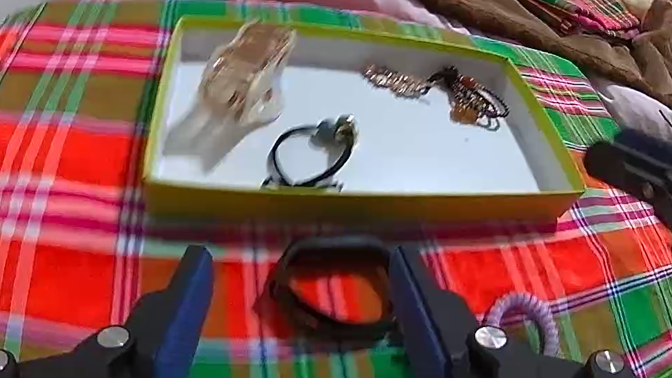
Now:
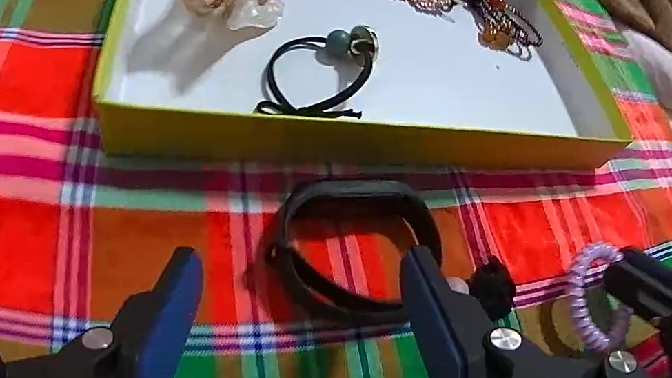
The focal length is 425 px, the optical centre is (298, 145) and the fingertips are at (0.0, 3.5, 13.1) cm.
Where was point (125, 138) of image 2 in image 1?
[165, 205]
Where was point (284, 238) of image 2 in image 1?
[283, 278]
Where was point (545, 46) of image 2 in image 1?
[512, 115]
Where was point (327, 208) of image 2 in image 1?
[316, 257]
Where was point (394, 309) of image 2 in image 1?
[368, 329]
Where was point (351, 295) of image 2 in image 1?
[333, 320]
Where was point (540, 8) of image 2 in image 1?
[509, 82]
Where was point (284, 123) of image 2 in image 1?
[284, 195]
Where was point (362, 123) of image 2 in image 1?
[343, 193]
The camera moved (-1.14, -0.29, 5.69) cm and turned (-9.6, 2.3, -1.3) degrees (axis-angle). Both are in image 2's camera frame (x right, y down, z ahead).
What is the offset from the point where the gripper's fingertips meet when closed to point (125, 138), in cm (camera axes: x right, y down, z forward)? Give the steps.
In image 1: (165, 205)
Lens distortion: too large to triangulate
Depth ≈ 14.7 cm
Right of the camera ≈ -6.4 cm
Down from the camera ≈ -0.3 cm
Offset = (right, down, depth) - fingertips = (-6.4, -0.3, 14.7) - (0.0, 3.5, 13.1) = (-6.4, -3.8, 1.6) cm
Between the fingers? no
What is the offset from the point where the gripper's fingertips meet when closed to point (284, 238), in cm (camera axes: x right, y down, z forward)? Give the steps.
In image 1: (283, 278)
Lens distortion: too large to triangulate
Depth ≈ 14.0 cm
Right of the camera = (x - centre x) * depth / focal length = (284 - 298) * 14.0 / 425 = -0.5 cm
Down from the camera = (y - centre y) * depth / focal length = (238 - 145) * 14.0 / 425 = 3.1 cm
Offset = (right, down, depth) - fingertips = (-0.5, 3.1, 14.0) - (0.0, 3.5, 13.1) = (-0.5, -0.4, 0.9) cm
Between the fingers? maybe
